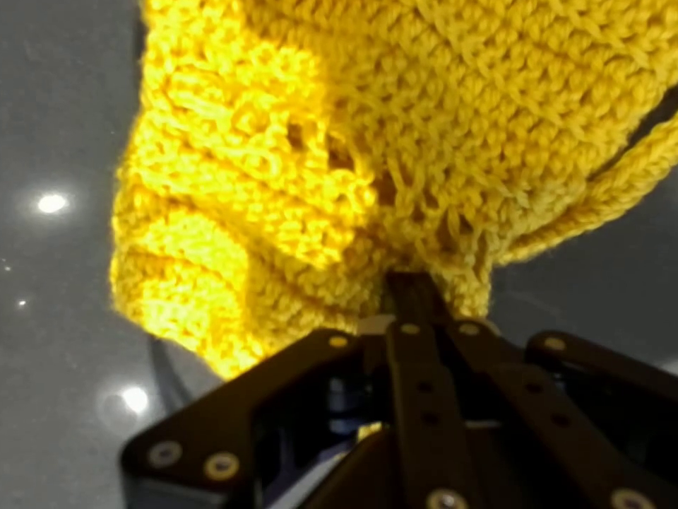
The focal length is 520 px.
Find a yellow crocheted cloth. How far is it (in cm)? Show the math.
Position in the image: (373, 136)
Opposite edges: (120, 188), (651, 188)
Apparent span = 651 - 120 = 531 px
Actual span ≈ 17.1 cm
Depth = focal length · actual span / apparent span = 520 · 17.1 / 531 = 16.7 cm
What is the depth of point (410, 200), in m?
0.154
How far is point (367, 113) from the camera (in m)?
0.156
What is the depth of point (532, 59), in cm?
14.9
